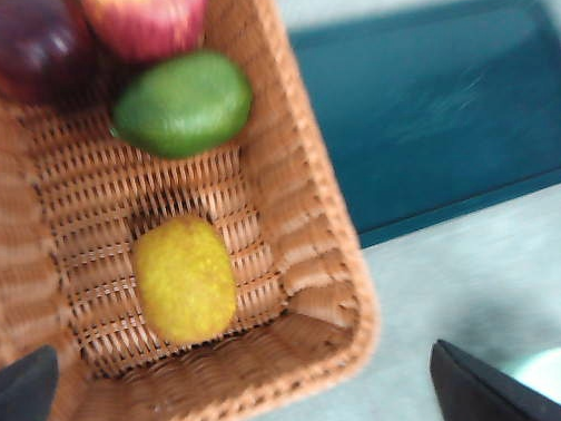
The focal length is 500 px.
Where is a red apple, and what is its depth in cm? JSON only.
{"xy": [145, 9], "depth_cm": 26.7}
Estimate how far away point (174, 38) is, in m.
0.280
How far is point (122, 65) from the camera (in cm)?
30.1
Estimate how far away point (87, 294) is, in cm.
29.8
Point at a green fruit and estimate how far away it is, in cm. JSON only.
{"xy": [183, 103], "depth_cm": 27.7}
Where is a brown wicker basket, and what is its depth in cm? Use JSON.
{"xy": [311, 179], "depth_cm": 28.4}
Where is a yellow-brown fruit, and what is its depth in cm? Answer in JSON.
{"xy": [183, 277], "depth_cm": 26.4}
